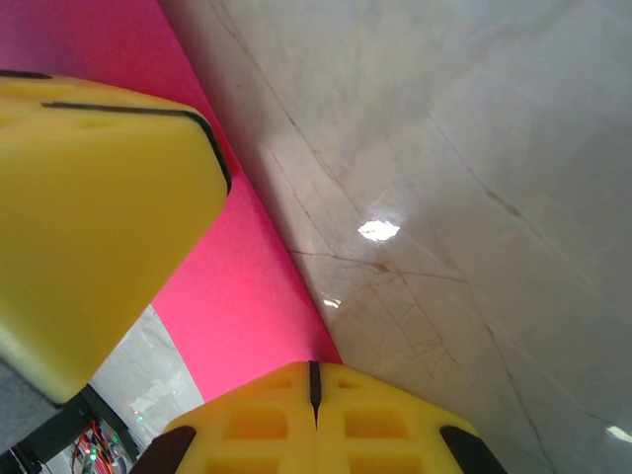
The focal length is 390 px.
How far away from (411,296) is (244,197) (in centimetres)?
3.8

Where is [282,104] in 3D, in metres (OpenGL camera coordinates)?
(-0.005, 0.022, -0.064)

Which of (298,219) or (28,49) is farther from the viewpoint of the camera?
(28,49)

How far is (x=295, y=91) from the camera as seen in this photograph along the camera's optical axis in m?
0.061

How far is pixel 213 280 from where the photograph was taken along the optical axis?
105mm

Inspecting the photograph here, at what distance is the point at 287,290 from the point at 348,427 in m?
0.030

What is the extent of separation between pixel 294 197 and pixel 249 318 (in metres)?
0.043

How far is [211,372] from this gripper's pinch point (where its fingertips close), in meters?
0.061

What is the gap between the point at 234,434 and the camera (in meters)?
0.069

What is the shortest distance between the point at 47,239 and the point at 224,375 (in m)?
0.101

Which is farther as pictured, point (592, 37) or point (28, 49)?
point (28, 49)

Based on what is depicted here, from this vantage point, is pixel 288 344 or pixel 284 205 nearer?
pixel 284 205

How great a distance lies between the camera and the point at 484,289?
55mm

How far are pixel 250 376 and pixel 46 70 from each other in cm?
10.7

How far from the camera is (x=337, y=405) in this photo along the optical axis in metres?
0.070

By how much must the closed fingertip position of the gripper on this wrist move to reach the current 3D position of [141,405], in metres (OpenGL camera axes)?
(-0.121, -0.083, -0.179)

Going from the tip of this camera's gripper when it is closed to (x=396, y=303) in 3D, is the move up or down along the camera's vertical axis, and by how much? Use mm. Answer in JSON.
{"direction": "up", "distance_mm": 24}

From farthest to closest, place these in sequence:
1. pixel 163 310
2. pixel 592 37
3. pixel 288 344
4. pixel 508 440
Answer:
pixel 163 310 → pixel 288 344 → pixel 508 440 → pixel 592 37

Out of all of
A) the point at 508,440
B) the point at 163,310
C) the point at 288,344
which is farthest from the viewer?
the point at 163,310

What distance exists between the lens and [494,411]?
0.211 ft

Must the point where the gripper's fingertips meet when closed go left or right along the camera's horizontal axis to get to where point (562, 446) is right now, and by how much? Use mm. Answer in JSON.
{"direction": "right", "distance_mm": 37}

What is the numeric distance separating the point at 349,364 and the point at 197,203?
4.9 cm

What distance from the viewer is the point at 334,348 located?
8.5cm

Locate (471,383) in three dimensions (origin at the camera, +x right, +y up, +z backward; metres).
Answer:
(0.027, -0.024, -0.065)

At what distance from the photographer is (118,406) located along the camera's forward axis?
34.7 centimetres

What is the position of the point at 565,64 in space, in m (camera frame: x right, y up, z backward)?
(0.025, 0.017, -0.038)

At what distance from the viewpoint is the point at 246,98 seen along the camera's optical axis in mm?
69
